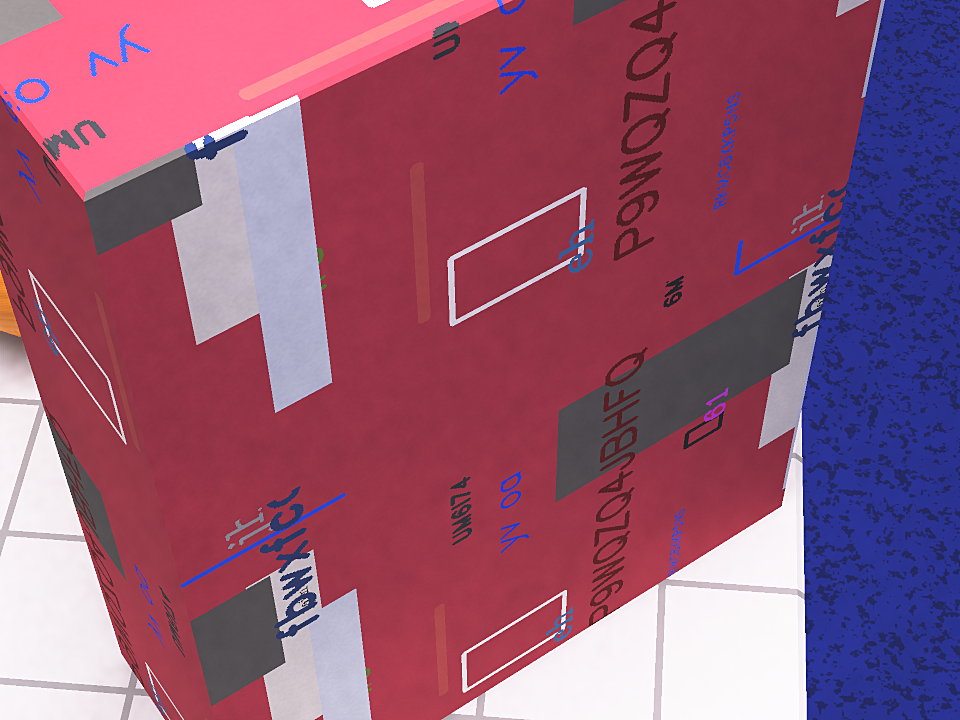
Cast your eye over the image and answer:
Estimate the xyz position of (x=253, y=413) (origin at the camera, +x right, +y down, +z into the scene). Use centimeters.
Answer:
(-3.7, 0.9, 30.6)

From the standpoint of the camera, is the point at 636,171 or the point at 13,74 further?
the point at 636,171

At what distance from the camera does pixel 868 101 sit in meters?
1.896

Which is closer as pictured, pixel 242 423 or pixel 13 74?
pixel 13 74

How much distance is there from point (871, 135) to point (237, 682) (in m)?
1.593

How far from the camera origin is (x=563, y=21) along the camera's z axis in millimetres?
286

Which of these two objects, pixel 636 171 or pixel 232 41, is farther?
pixel 636 171

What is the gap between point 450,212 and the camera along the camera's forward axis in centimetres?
30.1

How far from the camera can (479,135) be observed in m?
0.293

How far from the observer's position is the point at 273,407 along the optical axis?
12.12 inches

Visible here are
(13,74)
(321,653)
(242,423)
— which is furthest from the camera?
(321,653)

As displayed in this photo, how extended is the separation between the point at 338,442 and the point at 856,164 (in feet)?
5.178

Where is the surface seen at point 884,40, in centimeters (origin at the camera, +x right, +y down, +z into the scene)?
(42.2, -33.4, 195.3)

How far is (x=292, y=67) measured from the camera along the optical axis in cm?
26.6

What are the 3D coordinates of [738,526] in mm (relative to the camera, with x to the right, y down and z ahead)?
(63, 40, 454)

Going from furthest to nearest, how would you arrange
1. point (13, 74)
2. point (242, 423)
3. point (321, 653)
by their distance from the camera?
point (321, 653) → point (242, 423) → point (13, 74)

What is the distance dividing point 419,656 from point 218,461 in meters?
0.106

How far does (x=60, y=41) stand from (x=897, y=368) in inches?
58.09

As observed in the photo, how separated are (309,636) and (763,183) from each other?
12.4cm

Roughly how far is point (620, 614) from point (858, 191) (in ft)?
4.694

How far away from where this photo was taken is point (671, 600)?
1.465 feet

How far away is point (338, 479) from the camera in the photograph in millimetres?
334

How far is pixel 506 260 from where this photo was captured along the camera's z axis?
1.049 ft
